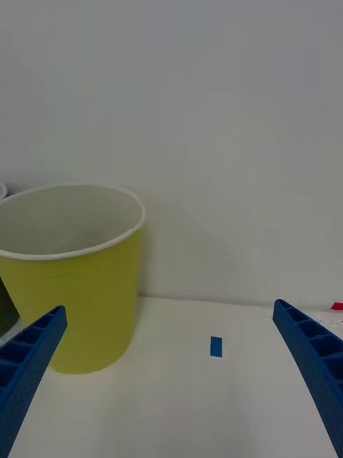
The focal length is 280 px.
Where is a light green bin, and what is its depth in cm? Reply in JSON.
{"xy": [86, 308], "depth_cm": 33.7}
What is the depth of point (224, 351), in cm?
45.5
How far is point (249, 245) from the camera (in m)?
0.484
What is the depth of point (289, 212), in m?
0.446
